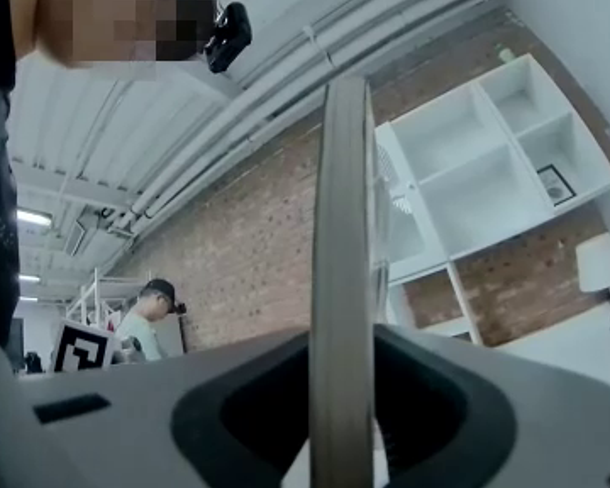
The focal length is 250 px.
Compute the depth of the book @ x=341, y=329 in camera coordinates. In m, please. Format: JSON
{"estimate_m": 0.084}
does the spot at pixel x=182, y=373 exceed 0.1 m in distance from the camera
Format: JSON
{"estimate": false}
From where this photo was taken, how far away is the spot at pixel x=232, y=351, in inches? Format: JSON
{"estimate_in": 3.5}
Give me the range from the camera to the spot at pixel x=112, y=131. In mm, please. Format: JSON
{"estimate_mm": 1891}
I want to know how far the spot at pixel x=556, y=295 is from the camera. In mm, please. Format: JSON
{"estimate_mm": 808}
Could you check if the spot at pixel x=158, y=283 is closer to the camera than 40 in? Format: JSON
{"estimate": false}
